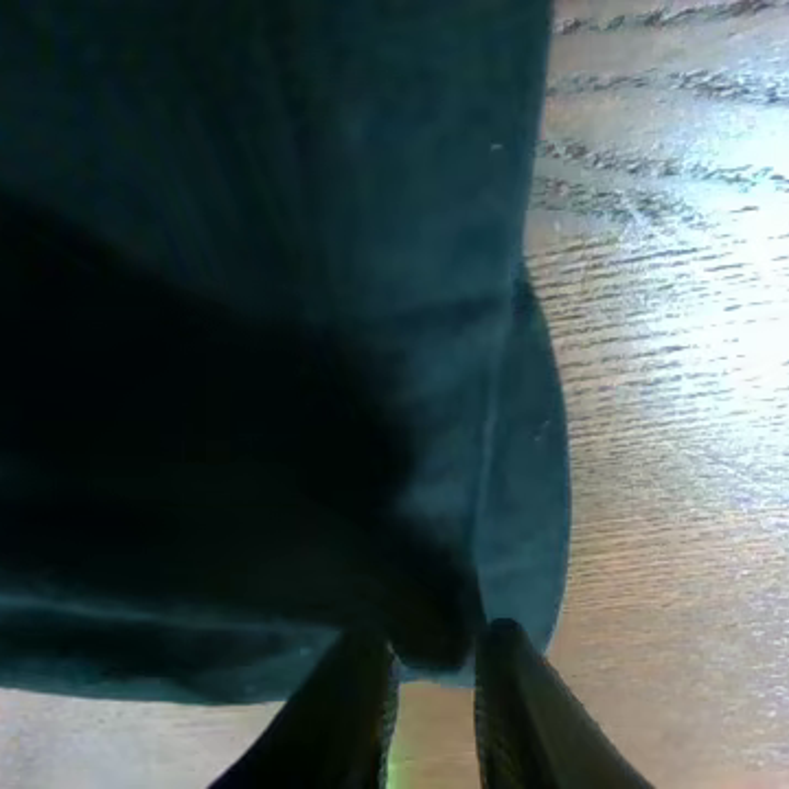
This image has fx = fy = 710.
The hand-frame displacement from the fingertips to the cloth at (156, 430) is 0.044 m to the left, 0.019 m up and 0.028 m forward.
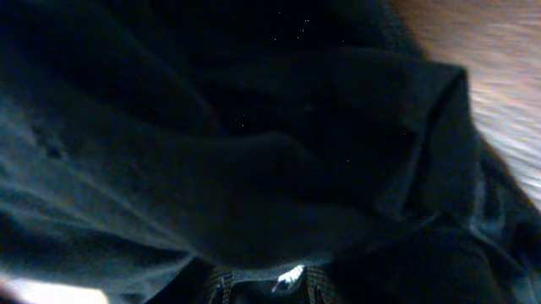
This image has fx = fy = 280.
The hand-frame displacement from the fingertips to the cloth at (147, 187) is 0.033 m to the left, 0.031 m up and 0.007 m back.
